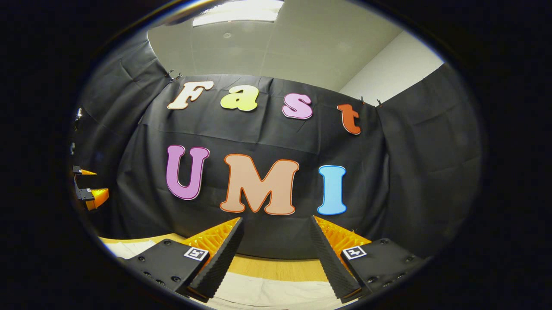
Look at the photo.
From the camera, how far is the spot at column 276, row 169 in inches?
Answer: About 25.7 in.
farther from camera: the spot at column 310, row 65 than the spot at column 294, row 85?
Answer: Yes.
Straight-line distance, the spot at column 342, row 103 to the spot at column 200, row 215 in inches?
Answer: About 49.8 in.
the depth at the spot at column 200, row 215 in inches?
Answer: About 21.9 in.
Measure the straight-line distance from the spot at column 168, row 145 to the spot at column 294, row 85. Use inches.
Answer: About 36.8 in.
